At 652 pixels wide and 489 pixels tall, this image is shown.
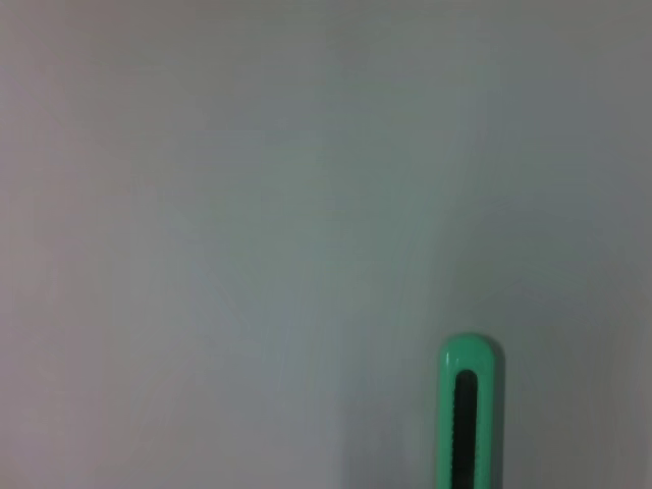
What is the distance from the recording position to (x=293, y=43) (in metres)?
0.19

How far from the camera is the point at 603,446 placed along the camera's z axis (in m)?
0.18

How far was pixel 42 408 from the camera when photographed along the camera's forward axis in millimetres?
199

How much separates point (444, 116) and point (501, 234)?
39 millimetres

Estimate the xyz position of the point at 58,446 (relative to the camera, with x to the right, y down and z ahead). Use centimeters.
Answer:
(-8.3, 6.4, 19.9)

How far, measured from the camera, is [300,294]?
191mm

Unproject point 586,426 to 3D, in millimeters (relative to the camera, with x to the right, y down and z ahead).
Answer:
(79, 53, 185)

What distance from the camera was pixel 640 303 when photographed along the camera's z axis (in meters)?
0.18

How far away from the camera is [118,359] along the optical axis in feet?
0.64

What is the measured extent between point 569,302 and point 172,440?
0.13 metres

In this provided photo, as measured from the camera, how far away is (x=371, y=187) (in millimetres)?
187

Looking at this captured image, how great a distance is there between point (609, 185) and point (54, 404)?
0.18 m

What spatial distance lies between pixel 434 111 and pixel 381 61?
22mm

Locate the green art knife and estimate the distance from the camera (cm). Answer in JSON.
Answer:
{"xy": [468, 414], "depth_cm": 18.7}

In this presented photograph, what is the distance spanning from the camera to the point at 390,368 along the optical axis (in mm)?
189
